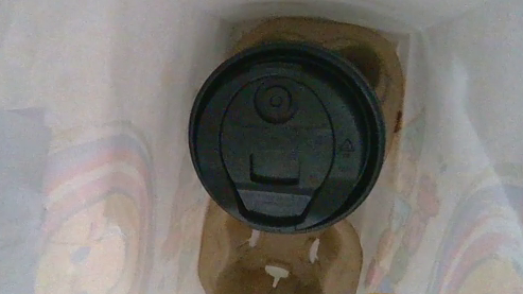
<question>I'm curious how wide the black lid located at column 288, row 130 is. Give it in m.</question>
<answer>about 0.082 metres</answer>
